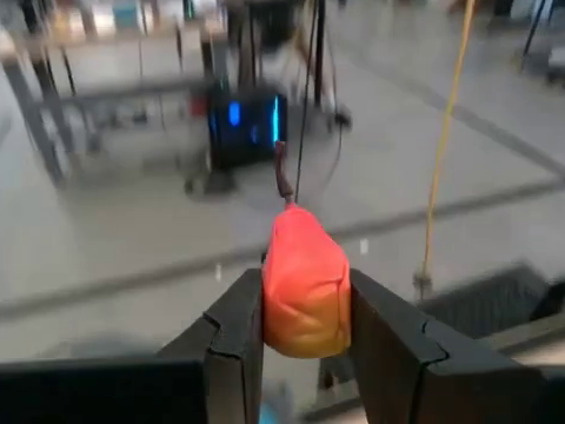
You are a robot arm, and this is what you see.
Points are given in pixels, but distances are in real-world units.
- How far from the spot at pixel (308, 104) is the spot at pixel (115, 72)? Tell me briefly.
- Roughly 1.48 meters in a straight line.
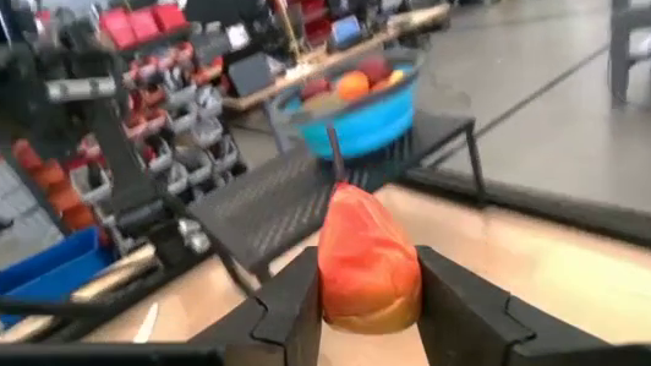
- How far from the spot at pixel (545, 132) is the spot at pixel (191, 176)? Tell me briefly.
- Roughly 2.13 meters in a straight line.
